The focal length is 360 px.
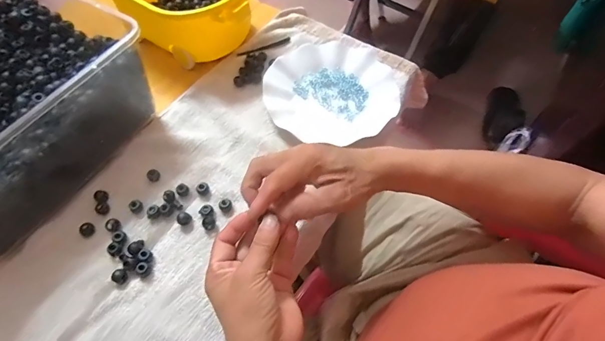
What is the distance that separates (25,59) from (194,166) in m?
0.241

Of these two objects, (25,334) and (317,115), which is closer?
(25,334)

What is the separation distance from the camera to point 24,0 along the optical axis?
45.7 centimetres

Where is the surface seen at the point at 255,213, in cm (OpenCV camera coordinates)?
(-4.5, 4.2, 34.7)

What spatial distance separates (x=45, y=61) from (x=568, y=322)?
589 mm

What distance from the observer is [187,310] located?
0.375 metres

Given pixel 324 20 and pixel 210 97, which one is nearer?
pixel 210 97

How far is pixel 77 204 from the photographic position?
43.0 centimetres

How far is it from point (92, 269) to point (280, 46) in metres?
0.406

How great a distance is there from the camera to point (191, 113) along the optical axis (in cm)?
50.6

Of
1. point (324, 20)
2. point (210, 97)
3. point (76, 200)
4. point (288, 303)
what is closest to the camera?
point (288, 303)

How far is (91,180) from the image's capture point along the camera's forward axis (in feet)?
1.469

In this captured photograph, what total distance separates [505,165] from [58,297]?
0.488 metres

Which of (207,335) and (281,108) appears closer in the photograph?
(207,335)

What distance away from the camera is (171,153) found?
0.474 m

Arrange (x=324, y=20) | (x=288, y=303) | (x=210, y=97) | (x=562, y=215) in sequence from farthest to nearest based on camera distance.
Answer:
(x=324, y=20), (x=210, y=97), (x=562, y=215), (x=288, y=303)

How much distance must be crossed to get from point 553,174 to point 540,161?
20 millimetres

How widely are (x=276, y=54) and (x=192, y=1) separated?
0.178 metres

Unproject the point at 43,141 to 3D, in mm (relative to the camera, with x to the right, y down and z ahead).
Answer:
(-270, -31, 372)

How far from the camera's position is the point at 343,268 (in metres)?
0.542

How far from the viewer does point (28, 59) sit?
0.441 meters

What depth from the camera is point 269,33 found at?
58.6 centimetres

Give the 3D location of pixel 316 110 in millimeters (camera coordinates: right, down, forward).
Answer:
(19, -84, 502)
